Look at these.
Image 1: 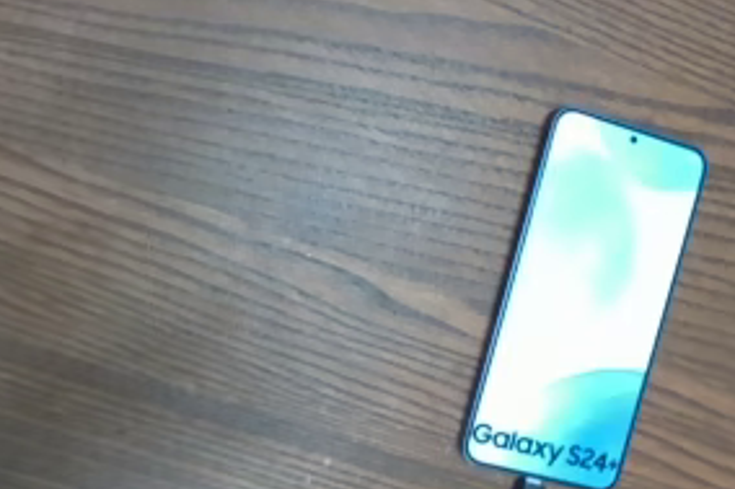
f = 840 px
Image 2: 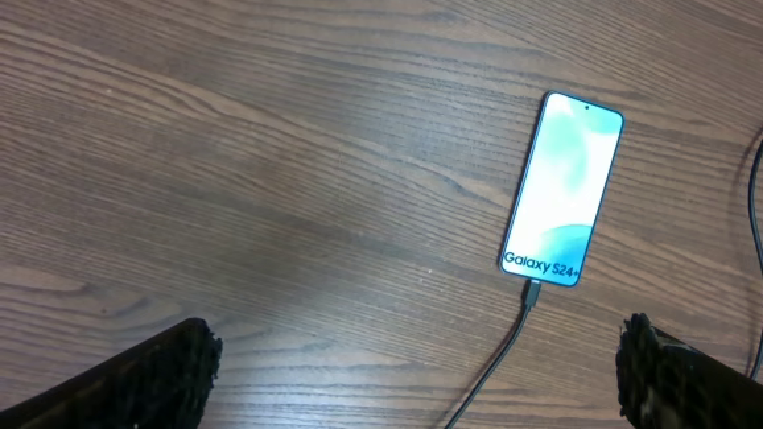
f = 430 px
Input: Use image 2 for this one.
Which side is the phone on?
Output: Right.
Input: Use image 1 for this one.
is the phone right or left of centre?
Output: Right.
